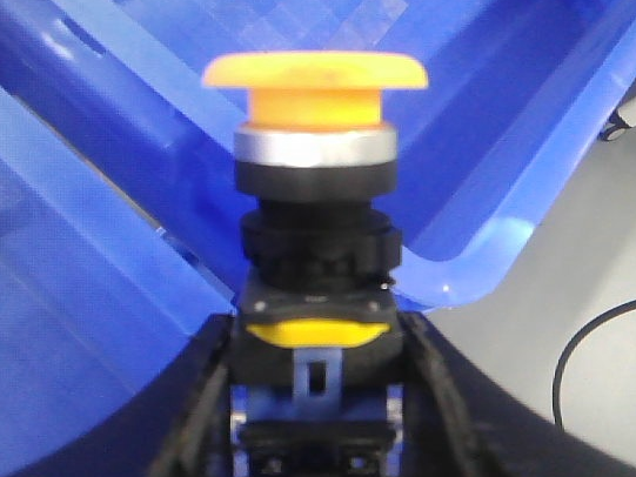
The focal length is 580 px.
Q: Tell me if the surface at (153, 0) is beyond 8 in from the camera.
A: yes
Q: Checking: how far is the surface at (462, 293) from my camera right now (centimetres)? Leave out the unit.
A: 18.8
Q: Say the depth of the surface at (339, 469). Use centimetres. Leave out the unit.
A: 10.8
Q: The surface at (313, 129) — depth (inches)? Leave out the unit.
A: 3.8
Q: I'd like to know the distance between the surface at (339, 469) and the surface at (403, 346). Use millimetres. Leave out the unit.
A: 25
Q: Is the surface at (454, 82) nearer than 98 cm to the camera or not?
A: yes
